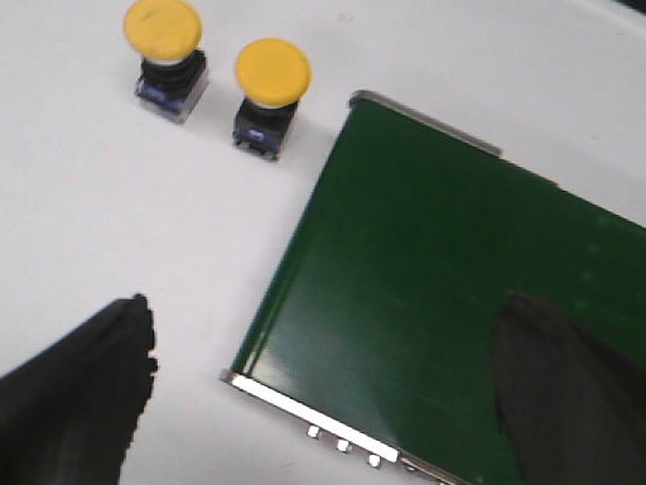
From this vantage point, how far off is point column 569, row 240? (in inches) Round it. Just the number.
12
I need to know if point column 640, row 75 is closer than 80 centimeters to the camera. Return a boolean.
true
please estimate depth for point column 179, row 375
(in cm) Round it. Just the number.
33
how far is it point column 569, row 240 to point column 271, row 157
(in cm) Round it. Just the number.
17
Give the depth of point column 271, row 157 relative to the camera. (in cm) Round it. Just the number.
37
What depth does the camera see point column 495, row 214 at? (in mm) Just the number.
309
